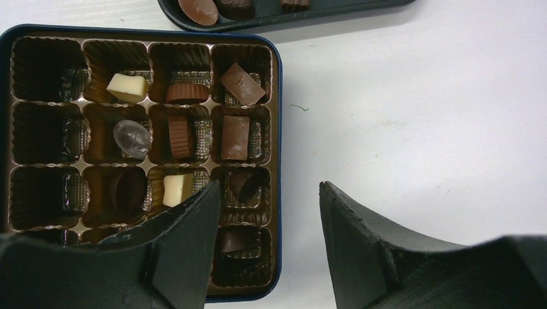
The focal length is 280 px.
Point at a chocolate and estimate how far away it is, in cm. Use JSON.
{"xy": [238, 82], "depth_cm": 22.5}
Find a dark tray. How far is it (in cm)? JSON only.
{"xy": [264, 16], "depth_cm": 24.2}
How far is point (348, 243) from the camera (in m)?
0.091
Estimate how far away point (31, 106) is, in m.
0.188
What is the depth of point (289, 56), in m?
0.251
